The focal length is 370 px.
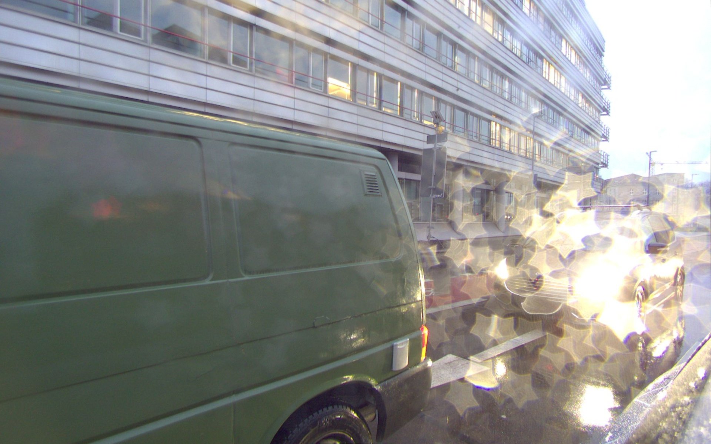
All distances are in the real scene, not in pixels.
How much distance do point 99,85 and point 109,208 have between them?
0.43m

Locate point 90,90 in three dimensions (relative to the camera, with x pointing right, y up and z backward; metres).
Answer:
(-0.87, 0.41, -1.23)

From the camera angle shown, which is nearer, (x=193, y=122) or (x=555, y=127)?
(x=193, y=122)

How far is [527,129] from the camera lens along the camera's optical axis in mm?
26408

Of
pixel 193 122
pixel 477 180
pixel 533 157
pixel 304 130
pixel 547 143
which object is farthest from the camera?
pixel 547 143

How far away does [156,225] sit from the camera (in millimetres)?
1148

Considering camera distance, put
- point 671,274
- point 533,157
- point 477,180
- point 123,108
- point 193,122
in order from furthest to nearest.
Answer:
point 533,157
point 477,180
point 671,274
point 193,122
point 123,108

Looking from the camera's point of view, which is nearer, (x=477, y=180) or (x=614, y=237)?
(x=614, y=237)

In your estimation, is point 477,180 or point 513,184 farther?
point 513,184

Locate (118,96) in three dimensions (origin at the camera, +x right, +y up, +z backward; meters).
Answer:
(-0.81, 0.41, -1.29)

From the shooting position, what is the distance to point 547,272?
194 inches

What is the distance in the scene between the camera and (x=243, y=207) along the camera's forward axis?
4.80 feet

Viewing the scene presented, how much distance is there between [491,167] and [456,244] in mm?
6738

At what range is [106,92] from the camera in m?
1.24

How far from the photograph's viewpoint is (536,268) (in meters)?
5.07

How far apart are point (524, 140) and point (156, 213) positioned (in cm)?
3023

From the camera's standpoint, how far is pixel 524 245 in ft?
20.0

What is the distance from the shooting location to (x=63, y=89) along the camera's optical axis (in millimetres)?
1157

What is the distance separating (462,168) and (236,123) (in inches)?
829

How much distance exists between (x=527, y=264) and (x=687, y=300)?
4.11 metres

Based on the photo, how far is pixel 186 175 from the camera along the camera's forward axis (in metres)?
1.24

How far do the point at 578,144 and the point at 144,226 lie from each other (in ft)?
137

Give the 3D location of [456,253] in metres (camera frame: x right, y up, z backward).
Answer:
(4.40, -1.41, -15.26)
